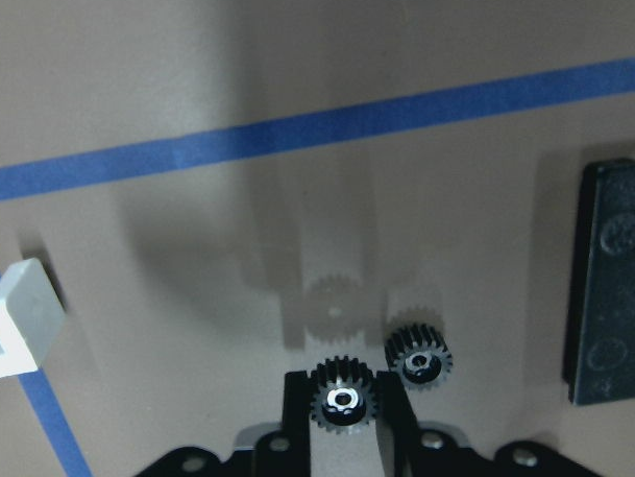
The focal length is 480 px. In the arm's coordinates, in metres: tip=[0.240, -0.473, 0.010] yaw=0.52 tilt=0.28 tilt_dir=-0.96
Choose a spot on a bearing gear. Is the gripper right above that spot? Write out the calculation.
Bearing gear: at (418, 354)
Going straight down, the gripper lands at: (341, 401)
Offset right in the image ~ 0.026 m
Offset up in the image ~ 0.012 m
Image right, in the arm's axes = (cos(yaw), sin(yaw)) = (cos(0.52), sin(0.52)) = (0.868, 0.497)
Image up, in the arm's axes = (-sin(yaw), cos(yaw)) = (-0.497, 0.868)
Move = offset right * image right + offset up * image up = 0.026 * (0.868, 0.497) + 0.012 * (-0.497, 0.868) = (0.017, 0.023) m
Goal = tip + move = (0.240, -0.473) + (0.017, 0.023) = (0.257, -0.450) m
Distance to move = sqrt(0.017**2 + 0.023**2) = 0.029 m
Lined up (within 0.02 m)? 0.029 >= 0.02, so no
